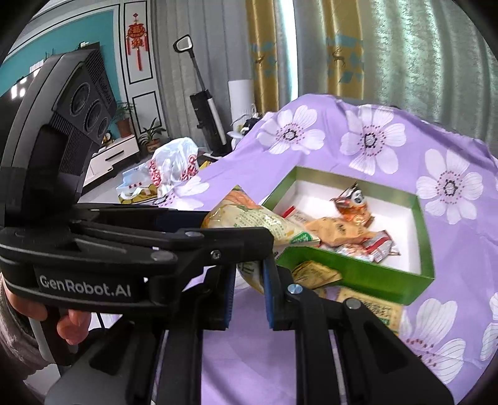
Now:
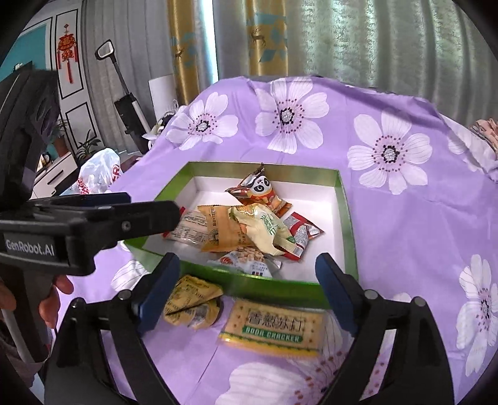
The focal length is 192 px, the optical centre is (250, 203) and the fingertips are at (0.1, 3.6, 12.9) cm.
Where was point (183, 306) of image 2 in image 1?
[311, 285]
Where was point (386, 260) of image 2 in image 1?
[442, 275]
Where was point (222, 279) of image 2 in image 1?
[340, 267]
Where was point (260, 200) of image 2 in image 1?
[357, 211]
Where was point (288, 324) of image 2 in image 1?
[380, 310]
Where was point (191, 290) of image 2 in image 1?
[316, 273]
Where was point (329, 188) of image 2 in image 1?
[407, 210]
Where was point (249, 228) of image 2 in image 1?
[352, 232]
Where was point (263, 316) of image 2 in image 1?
[362, 302]
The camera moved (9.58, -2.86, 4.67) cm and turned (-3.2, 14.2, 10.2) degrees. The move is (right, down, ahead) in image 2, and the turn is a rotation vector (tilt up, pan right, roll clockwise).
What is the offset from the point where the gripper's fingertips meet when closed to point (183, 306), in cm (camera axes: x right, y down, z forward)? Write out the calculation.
Match in image 1: (311, 285)
Lens distortion: too large to triangulate
Depth by eye ≈ 15.8 cm
Right of the camera ≈ -6.5 cm
Down from the camera ≈ 9.9 cm
Offset = (right, down, depth) - fingertips = (-6.5, 9.9, 15.8) - (0.1, 3.6, 12.9) = (-6.6, 6.3, 2.9) cm
Between the fingers? no
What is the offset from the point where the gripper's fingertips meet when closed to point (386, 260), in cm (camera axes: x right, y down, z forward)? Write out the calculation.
Match in image 1: (442, 275)
Lens distortion: too large to triangulate
Depth by eye ≈ 21.9 cm
Right of the camera ≈ 20.0 cm
Down from the camera ≈ 8.4 cm
Offset = (right, down, depth) - fingertips = (20.0, 8.4, 21.9) - (0.1, 3.6, 12.9) = (19.9, 4.8, 9.0) cm
Between the fingers? no
